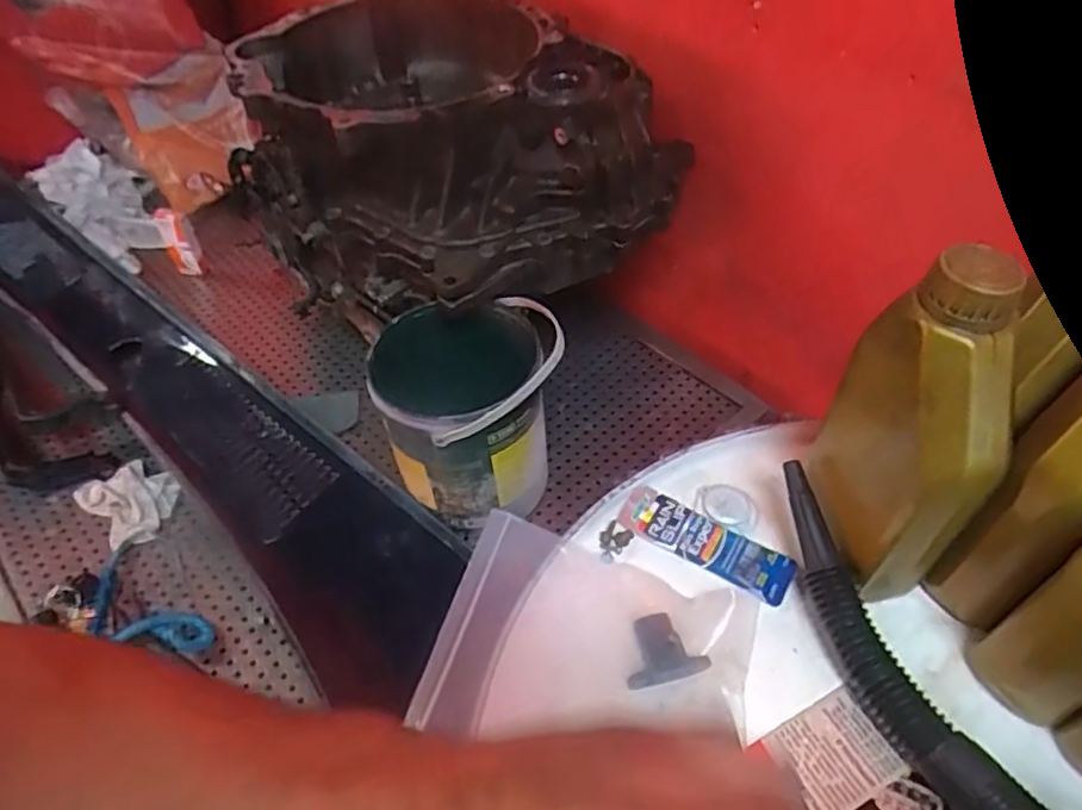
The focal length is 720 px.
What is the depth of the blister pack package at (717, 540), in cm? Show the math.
Opposite edges: (627, 501), (789, 587)
Actual size ≈ 13.5 cm
Size in pixels = √((789 − 627)² + (587 − 501)²) = 183 px
Distance = focal length × actual size ÷ size in pixels = 720 × 13.5 ÷ 183 = 53.1 cm
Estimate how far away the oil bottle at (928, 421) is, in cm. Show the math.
Opposite edges: (1012, 257), (862, 597)
Actual size ≈ 22.4 cm
Size in pixels = √((1012 − 862)² + (597 − 257)²) = 372 px
Distance = focal length × actual size ÷ size in pixels = 720 × 22.4 ÷ 372 = 43.4 cm
